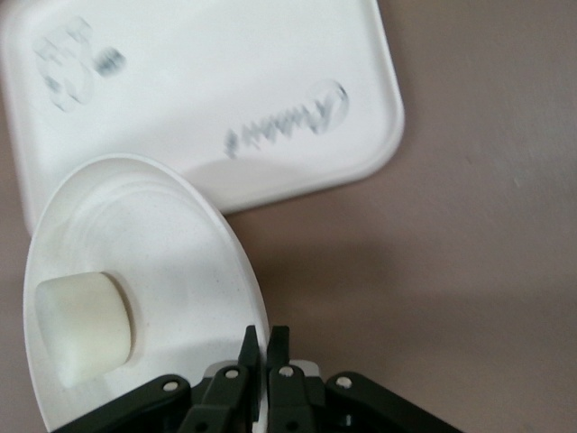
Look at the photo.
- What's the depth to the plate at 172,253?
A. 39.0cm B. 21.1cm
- B
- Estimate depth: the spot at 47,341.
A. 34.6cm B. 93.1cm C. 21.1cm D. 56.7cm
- C
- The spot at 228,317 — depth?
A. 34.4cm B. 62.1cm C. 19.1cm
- C
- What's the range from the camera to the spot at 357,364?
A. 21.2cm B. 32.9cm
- A
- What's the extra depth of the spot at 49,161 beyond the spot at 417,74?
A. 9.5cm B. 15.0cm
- A
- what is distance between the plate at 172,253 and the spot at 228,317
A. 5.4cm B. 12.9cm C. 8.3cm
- A
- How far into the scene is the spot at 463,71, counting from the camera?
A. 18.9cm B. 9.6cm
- A
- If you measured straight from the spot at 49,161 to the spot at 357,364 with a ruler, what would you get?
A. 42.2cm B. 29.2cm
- B
